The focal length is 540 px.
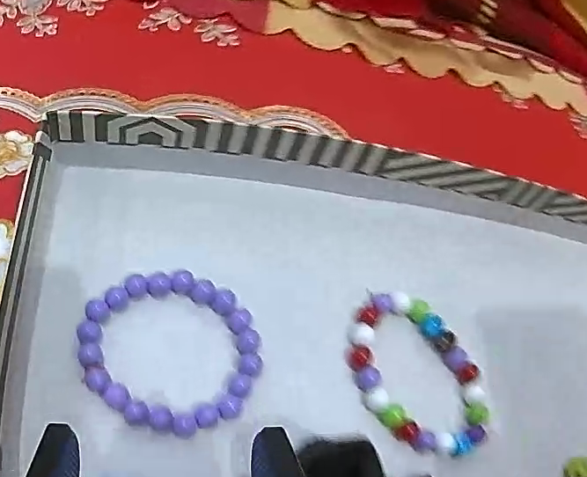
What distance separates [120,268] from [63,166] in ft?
0.18

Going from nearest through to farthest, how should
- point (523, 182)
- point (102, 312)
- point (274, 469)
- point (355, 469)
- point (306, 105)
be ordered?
point (274, 469) → point (355, 469) → point (102, 312) → point (523, 182) → point (306, 105)

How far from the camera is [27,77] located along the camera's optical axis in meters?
0.25

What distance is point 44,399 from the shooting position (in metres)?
0.17

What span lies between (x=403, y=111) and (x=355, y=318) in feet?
0.46

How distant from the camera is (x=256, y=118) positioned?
0.27 m

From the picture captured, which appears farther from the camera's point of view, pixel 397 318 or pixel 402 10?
pixel 402 10

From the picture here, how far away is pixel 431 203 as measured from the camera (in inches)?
10.53

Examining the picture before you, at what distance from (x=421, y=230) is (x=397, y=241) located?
0.056 ft

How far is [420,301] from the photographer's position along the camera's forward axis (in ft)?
0.78

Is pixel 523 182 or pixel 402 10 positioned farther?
pixel 402 10

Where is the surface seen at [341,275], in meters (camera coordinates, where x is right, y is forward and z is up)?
(0.021, 0.237, -0.015)

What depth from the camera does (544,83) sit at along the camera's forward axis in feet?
1.25

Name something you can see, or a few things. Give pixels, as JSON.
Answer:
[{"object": "purple bead bracelet", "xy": [169, 350]}, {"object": "multicolour bead bracelet", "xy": [421, 372]}]

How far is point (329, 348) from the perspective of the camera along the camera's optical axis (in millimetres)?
219

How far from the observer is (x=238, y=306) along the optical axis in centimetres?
21.5

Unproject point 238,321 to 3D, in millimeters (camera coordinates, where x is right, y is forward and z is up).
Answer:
(-21, 208, -32)

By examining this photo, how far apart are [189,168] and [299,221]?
0.177ft
